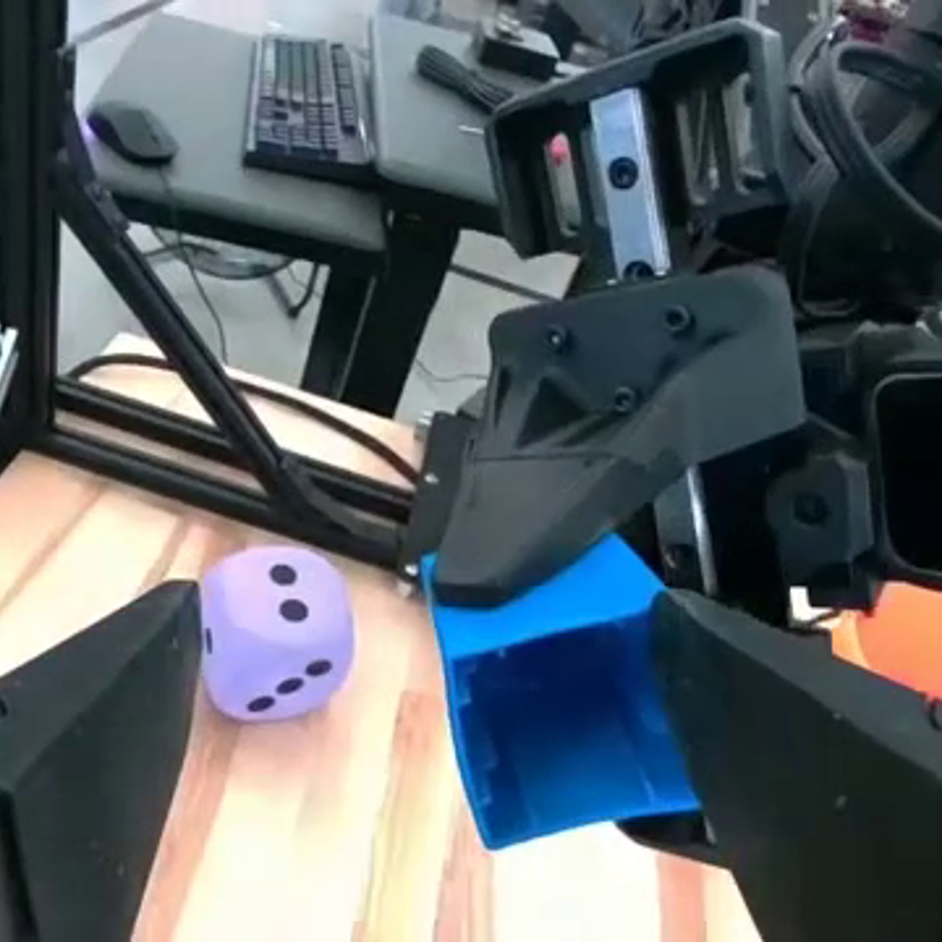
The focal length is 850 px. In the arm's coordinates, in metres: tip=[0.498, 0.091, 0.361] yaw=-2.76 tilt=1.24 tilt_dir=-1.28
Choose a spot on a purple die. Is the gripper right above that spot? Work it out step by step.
Purple die: at (273, 592)
Spot straight below the gripper: below the image
Error right in the image ≈ 0.016 m
Error up in the image ≈ 0.254 m
Image right, in the arm's axes = (cos(yaw), sin(yaw)) = (cos(-2.76), sin(-2.76)) = (-0.928, -0.372)
Image up, in the arm's axes = (-sin(yaw), cos(yaw)) = (0.372, -0.928)
Move = error right * image right + error up * image up = 0.016 * (-0.928, -0.372) + 0.254 * (0.372, -0.928) = (0.080, -0.242) m
New position = tip + move = (0.498, 0.091) + (0.080, -0.242) = (0.578, -0.151) m
Distance to move = sqrt(0.080^2 + (-0.242)^2) = 0.255 m
Lined up (within 0.02 m)? 0.255 >= 0.02, so no
